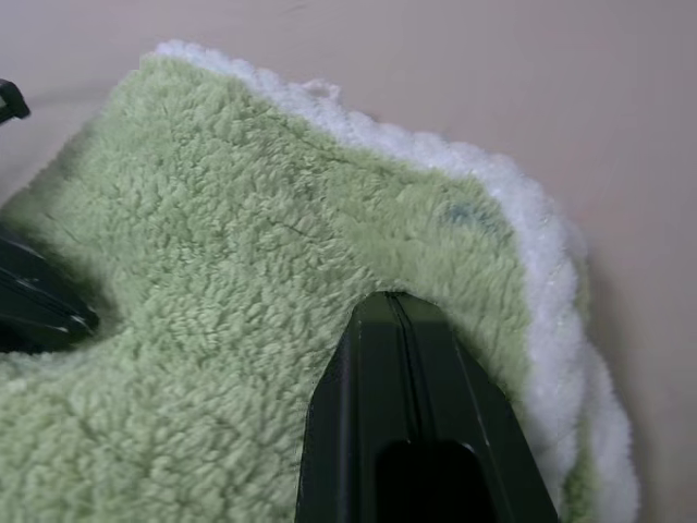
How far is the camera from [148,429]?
0.240 ft

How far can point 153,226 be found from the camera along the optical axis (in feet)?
0.32

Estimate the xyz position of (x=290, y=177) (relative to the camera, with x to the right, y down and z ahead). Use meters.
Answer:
(-0.012, -0.020, 0.100)

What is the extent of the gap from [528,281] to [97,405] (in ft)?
0.27

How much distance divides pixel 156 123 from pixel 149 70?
19 mm

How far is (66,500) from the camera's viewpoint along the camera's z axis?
0.220ft

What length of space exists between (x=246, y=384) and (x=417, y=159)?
6.1 cm

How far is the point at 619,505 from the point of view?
2.73 inches

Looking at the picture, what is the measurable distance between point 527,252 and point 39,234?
0.382 ft

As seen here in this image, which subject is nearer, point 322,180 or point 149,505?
point 149,505

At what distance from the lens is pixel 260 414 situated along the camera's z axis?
77 mm

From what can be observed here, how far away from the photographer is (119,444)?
0.07m

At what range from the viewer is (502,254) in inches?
3.31

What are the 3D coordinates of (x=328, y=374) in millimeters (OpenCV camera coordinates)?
(-2, 18, 70)

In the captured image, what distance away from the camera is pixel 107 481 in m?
0.07

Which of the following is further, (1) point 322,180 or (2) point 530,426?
(1) point 322,180

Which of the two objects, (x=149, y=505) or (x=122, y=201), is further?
(x=122, y=201)

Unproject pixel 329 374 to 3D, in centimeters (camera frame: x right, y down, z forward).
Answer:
(-0.2, 1.8, 7.0)

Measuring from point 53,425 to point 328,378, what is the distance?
49mm

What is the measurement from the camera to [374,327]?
71 mm
